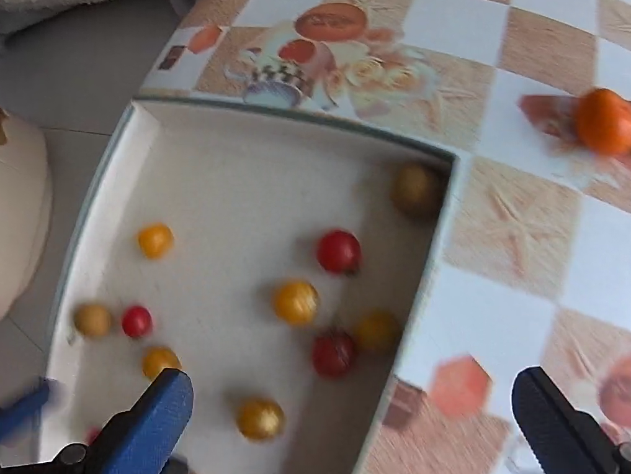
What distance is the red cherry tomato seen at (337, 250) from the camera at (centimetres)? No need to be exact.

18 cm.

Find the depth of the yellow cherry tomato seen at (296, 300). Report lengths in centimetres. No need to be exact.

18 cm.

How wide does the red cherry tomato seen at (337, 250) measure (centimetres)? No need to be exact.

2 cm.

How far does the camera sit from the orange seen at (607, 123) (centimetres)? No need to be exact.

16 cm.

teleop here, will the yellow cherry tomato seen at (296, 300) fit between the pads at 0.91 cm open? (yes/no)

No.

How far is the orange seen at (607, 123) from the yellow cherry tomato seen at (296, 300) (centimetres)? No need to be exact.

18 cm.

